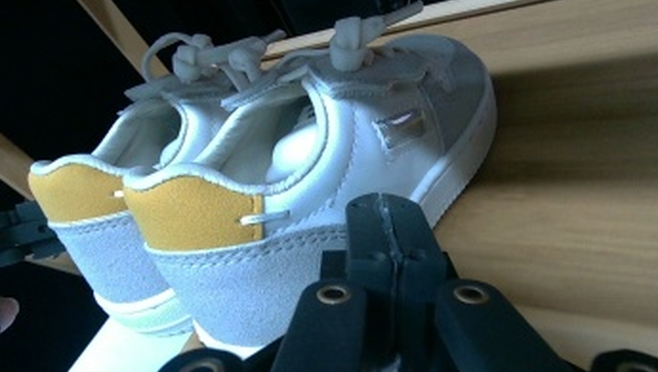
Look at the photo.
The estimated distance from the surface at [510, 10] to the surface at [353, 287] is 221 millimeters.
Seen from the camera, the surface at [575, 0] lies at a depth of 211 millimeters.
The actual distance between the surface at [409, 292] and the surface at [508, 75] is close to 157 millimeters.
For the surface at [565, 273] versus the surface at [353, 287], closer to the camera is the surface at [353, 287].
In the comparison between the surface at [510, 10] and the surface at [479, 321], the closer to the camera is the surface at [479, 321].
